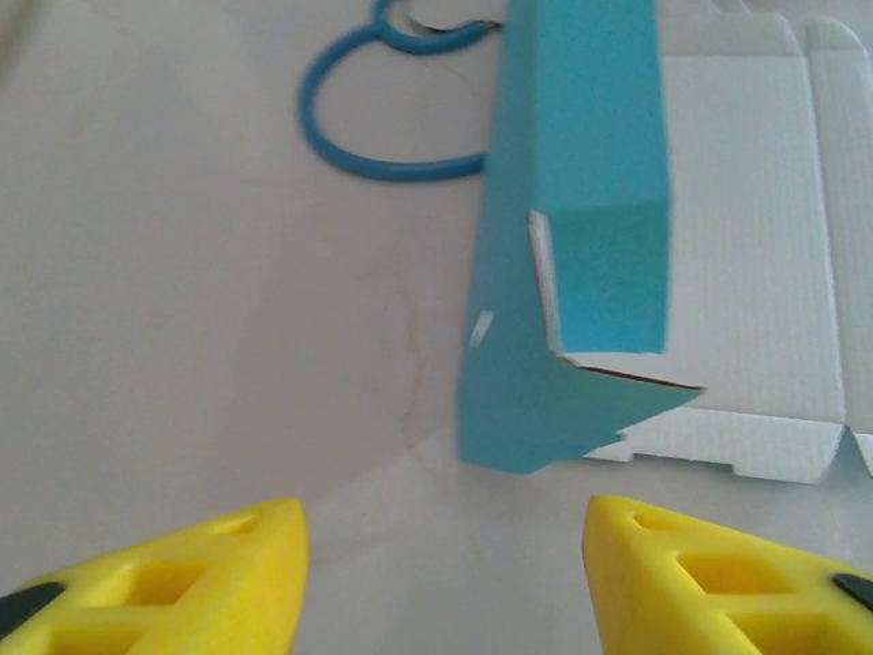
1. What's the hand-relative offset to the looped blue tube?
[1] right: 3.8 cm, then down: 9.4 cm, then forward: 29.5 cm
[2] right: 3.8 cm, then up: 9.4 cm, then forward: 29.5 cm
[3] left: 3.8 cm, then down: 9.4 cm, then forward: 29.5 cm
[4] left: 3.8 cm, then up: 9.4 cm, then forward: 29.5 cm
[4] left: 3.8 cm, then up: 9.4 cm, then forward: 29.5 cm
